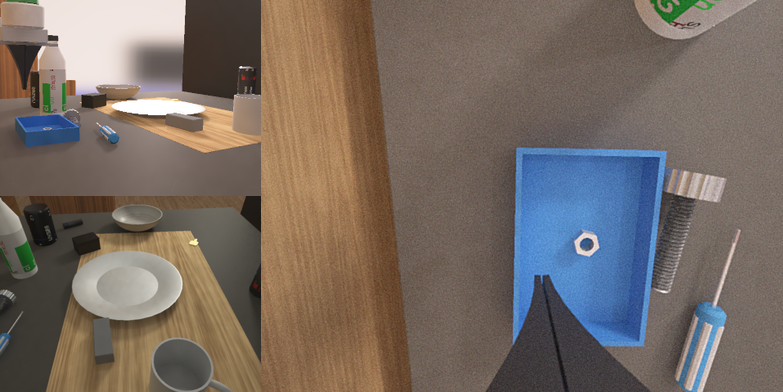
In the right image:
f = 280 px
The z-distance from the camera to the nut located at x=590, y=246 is 0.203 m.
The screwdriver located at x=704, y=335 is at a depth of 0.206 m.
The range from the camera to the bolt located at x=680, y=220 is 0.182 m.
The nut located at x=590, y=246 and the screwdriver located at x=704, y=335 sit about 0.108 m from each other.
